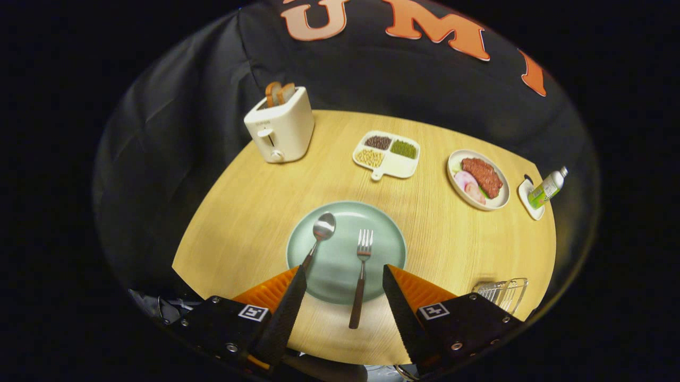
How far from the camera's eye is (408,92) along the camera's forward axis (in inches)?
20.02

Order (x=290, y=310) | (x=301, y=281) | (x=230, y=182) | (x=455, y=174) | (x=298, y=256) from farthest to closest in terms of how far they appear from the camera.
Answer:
(x=230, y=182)
(x=455, y=174)
(x=298, y=256)
(x=301, y=281)
(x=290, y=310)

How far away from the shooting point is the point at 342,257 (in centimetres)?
29.6

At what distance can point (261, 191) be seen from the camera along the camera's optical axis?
15.88 inches

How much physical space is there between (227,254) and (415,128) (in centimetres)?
69.9

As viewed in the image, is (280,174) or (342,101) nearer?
(280,174)

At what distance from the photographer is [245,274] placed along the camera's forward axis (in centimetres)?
28.3

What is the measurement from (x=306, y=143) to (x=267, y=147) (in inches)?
4.60

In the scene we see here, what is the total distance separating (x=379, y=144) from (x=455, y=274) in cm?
41.8

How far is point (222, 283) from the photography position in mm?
266

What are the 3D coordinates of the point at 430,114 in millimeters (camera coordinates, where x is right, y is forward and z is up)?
(338, 559, 379)

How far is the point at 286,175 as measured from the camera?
1.407ft

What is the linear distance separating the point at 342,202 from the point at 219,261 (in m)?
0.33

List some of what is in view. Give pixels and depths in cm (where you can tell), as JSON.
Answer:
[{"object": "pale green plate", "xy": [382, 233], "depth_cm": 31.3}, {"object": "spoon", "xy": [321, 229], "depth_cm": 31.9}, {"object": "white toaster", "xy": [282, 130], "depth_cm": 32.9}, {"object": "small bottle", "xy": [546, 188]}, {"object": "wire cutlery holder", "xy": [503, 293]}, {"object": "fork", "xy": [362, 265], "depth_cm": 28.3}]

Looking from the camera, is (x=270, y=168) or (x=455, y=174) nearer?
(x=455, y=174)

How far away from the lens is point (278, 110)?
0.971 ft

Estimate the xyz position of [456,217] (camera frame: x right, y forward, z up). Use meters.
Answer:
(0.246, 0.326, -0.051)

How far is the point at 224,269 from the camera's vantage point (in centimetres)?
28.6
